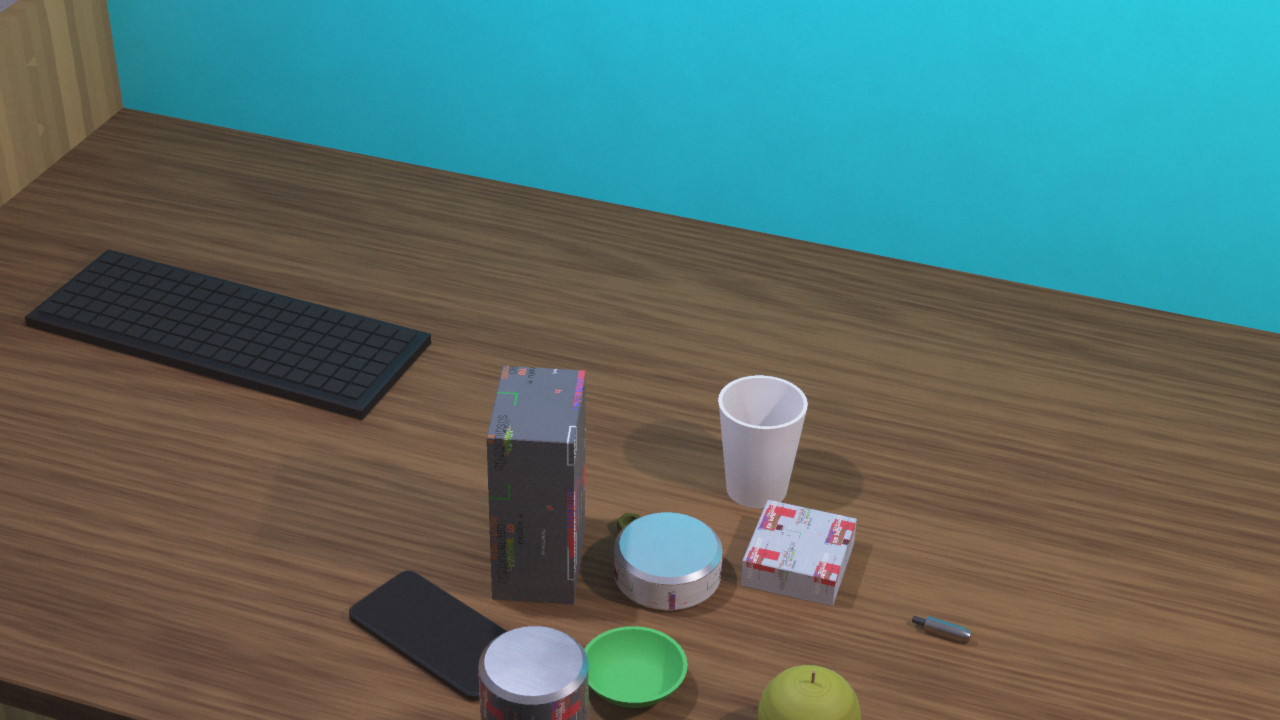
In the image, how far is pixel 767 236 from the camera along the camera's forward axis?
192.4 cm

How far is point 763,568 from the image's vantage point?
4.837ft

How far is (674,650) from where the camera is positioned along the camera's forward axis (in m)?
1.40

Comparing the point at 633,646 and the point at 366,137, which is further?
the point at 366,137

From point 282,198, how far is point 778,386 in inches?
25.99

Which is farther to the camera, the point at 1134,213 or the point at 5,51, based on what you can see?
the point at 5,51

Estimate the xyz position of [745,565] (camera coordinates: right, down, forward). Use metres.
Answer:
(0.083, 0.161, 1.478)

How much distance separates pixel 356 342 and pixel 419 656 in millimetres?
409

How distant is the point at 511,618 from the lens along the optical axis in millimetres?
1457

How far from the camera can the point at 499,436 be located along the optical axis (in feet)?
4.53

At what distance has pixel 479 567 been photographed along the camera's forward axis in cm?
150.4

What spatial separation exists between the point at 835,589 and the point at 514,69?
71.4cm

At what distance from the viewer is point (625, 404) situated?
1.69m

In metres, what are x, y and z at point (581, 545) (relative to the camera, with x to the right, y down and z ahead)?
(-0.047, 0.149, 1.516)

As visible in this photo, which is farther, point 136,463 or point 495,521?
point 136,463

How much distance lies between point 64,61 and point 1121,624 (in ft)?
4.05

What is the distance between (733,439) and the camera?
1.53m
